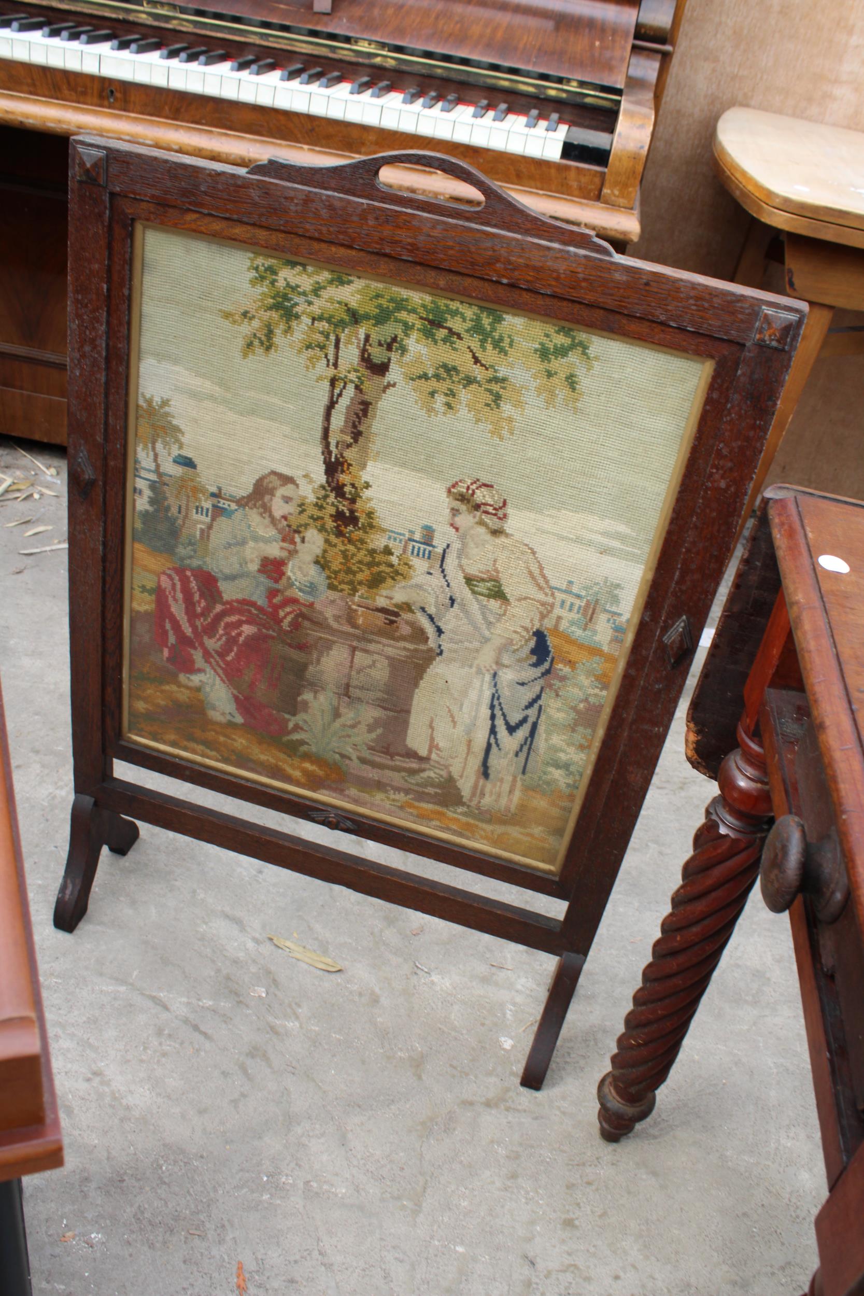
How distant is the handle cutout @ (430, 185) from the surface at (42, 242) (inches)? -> 19.9 inches.
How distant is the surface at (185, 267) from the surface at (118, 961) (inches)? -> 18.9 inches.
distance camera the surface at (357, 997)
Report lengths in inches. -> 42.9 inches.
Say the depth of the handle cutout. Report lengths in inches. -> 49.3 inches.
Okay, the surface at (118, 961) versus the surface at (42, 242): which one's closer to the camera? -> The surface at (118, 961).
